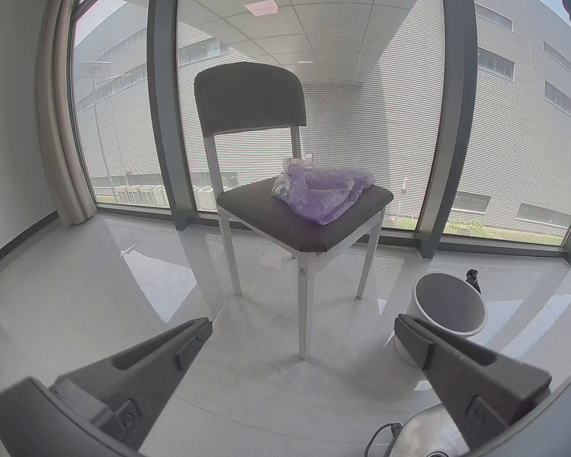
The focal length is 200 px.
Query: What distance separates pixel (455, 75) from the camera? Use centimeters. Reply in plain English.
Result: The z-distance from the camera to pixel (455, 75) is 50.6 centimeters.
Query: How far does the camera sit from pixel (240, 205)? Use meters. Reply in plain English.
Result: The z-distance from the camera to pixel (240, 205) is 0.481 meters.
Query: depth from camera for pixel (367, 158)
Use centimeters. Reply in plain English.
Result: From where the picture was taken, pixel (367, 158) is about 88.0 centimeters away.
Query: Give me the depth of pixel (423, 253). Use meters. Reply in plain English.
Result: The camera is separated from pixel (423, 253) by 0.876 meters.
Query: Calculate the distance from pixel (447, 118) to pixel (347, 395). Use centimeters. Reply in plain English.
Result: Pixel (347, 395) lies at a distance from pixel (447, 118) of about 110.4 centimeters.
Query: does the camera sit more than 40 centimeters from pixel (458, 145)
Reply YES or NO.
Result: YES
